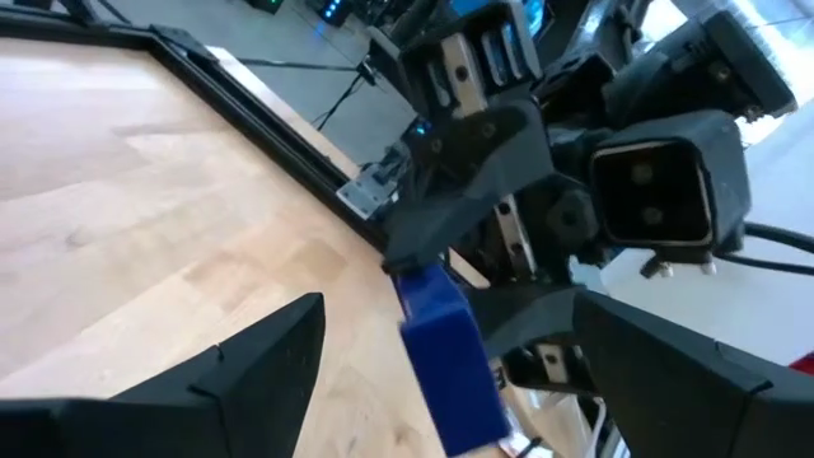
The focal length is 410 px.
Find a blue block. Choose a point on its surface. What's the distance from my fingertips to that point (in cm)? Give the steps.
Where the fingertips would meet: pixel (448, 305), depth ≈ 11.0 cm
Blue block: pixel (439, 328), depth ≈ 9.1 cm
Forward = object depth − fingertip depth = 9.1 − 11.0 = -1.9 cm
Right of the fingertips ≈ -0.4 cm
Down from the fingertips ≈ 0.2 cm
Straight-line distance = √(forward² + right² + down²) = √((-1.9)² + (-0.4)² + 0.2²) = 2.0 cm
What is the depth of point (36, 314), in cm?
21.5
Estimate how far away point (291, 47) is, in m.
3.91
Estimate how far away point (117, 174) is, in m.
0.32
